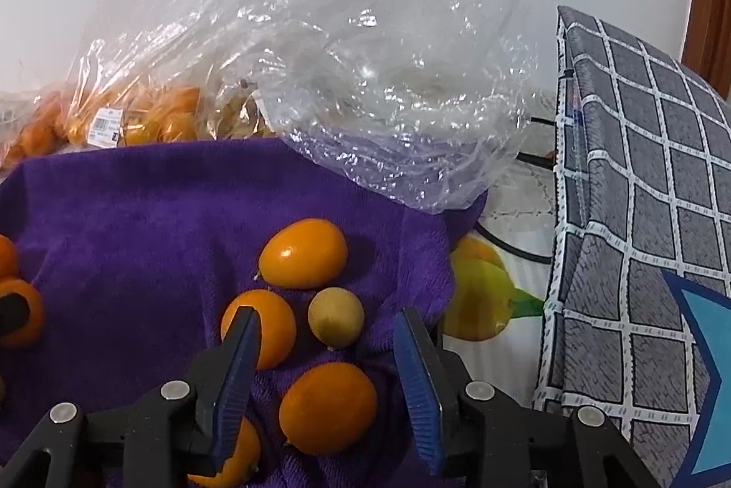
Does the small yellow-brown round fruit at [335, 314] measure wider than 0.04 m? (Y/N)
N
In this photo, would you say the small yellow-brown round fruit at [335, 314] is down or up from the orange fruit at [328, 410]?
up
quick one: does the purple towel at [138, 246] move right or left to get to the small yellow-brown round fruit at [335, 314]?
right
